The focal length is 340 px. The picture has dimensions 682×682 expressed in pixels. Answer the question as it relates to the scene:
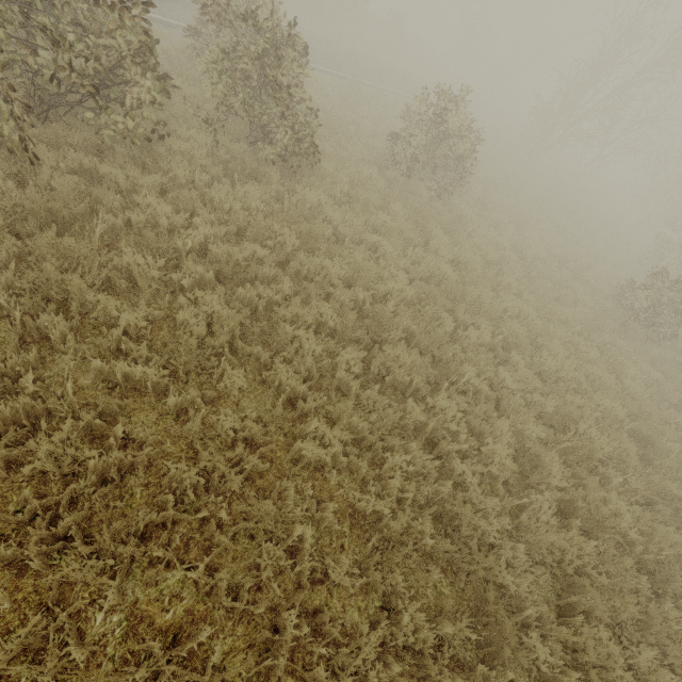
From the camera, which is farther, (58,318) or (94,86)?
(94,86)

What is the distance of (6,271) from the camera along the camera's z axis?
381 cm

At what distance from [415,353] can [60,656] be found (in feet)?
16.3

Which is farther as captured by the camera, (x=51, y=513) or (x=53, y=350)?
(x=53, y=350)

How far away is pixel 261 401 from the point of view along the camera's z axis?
14.7 ft

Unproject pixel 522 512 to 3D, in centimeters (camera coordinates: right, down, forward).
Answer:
(274, 258, 514)

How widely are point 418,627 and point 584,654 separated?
207 centimetres

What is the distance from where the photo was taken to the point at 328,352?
553 cm

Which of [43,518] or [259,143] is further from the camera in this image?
[259,143]

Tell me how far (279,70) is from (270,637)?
28.4 ft

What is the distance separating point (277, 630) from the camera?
3141 millimetres

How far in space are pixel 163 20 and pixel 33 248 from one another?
1226cm

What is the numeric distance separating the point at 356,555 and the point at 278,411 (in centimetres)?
183

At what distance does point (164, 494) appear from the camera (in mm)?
3438

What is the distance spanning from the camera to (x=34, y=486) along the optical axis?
10.1 feet

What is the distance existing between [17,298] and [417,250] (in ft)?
24.5

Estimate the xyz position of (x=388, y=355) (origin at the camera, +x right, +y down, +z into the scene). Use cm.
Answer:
(78, 24, 560)

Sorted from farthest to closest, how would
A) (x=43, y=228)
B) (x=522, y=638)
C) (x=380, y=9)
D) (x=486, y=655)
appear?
1. (x=380, y=9)
2. (x=43, y=228)
3. (x=522, y=638)
4. (x=486, y=655)

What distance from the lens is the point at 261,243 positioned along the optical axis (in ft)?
21.4

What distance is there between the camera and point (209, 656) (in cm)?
286

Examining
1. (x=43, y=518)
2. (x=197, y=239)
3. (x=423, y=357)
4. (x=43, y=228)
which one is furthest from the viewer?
(x=423, y=357)

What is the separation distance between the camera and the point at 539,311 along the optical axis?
29.9ft
